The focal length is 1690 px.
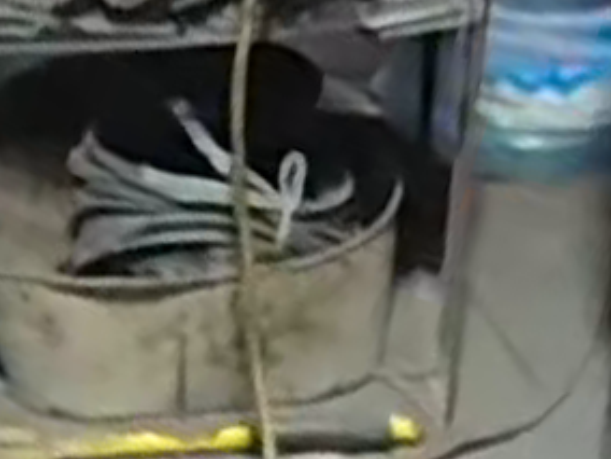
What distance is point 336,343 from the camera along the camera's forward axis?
120.4 cm

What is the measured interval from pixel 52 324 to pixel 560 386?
0.40 meters

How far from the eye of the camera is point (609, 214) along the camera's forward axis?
54.92 inches

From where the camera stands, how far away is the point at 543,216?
4.571ft

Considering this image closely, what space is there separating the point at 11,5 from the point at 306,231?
25.2cm

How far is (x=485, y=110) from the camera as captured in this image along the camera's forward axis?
1.40m

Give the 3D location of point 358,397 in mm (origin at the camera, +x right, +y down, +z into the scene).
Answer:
(37, 122, 1255)

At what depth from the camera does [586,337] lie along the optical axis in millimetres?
1317

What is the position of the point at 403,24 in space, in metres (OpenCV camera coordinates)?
(0.059, -0.124, 1.031)

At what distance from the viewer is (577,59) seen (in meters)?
1.39

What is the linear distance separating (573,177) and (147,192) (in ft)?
1.46

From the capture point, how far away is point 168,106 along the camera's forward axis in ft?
3.91

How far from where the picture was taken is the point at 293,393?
1.23 metres

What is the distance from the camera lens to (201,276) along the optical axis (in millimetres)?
1146

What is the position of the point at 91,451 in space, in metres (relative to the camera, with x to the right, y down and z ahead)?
(-0.153, 0.159, 1.210)
